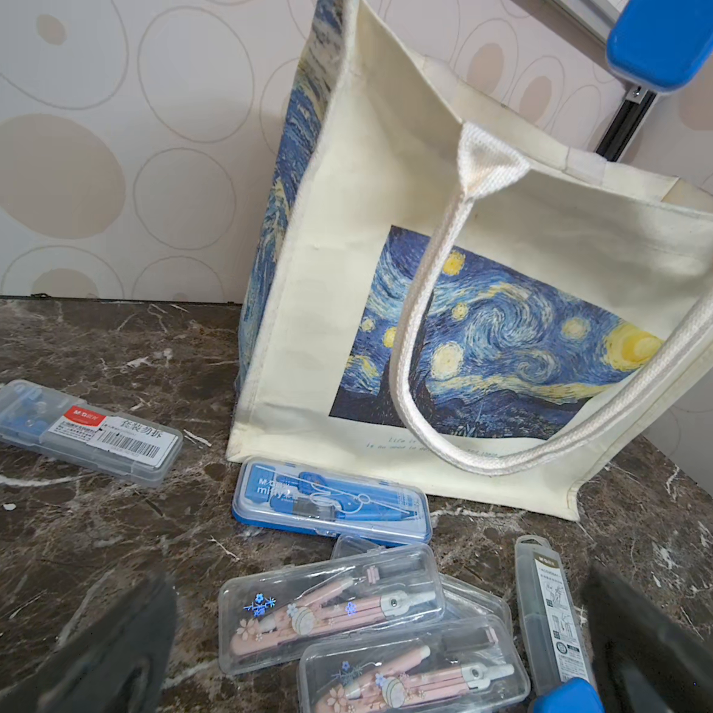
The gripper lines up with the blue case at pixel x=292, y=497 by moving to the left.
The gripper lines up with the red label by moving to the left.
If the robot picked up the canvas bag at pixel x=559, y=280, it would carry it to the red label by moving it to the left in the frame.
